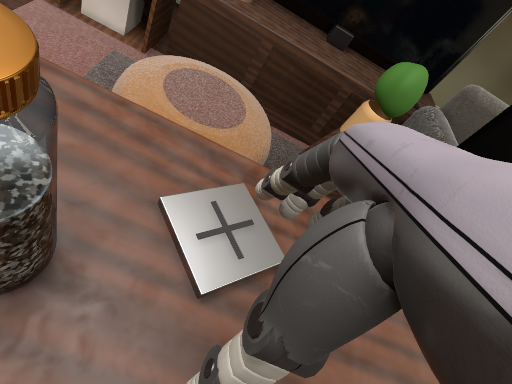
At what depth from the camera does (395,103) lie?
1.25m

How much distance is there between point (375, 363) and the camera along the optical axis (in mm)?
406

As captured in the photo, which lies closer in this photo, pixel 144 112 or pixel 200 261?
pixel 200 261

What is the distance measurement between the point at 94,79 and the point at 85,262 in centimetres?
143.2

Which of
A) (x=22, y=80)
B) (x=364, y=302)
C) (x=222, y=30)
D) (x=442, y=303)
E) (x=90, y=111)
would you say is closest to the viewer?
(x=442, y=303)

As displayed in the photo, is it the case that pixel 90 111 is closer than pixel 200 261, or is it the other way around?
pixel 200 261

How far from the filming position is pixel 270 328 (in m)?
0.09

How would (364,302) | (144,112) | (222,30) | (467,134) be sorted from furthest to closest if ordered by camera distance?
1. (467,134)
2. (222,30)
3. (144,112)
4. (364,302)

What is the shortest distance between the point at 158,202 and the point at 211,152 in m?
0.14

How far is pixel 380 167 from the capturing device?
86 millimetres

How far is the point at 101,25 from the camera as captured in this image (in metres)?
1.75

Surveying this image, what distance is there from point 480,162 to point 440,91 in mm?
3872

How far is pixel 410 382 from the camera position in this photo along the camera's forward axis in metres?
0.41

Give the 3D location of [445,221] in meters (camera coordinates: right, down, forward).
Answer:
(0.034, 0.005, 0.057)

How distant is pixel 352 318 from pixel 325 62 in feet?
5.61

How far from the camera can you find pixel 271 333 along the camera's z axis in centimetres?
9.0

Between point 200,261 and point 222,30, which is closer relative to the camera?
point 200,261

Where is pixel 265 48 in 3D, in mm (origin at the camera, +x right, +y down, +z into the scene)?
(48, -721, 1603)

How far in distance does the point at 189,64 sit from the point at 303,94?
64.5 cm

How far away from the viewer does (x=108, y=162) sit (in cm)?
40.2

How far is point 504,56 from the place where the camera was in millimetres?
2972

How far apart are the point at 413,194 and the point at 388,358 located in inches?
17.21

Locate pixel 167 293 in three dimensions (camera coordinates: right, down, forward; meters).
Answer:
(-0.094, 0.108, 0.341)
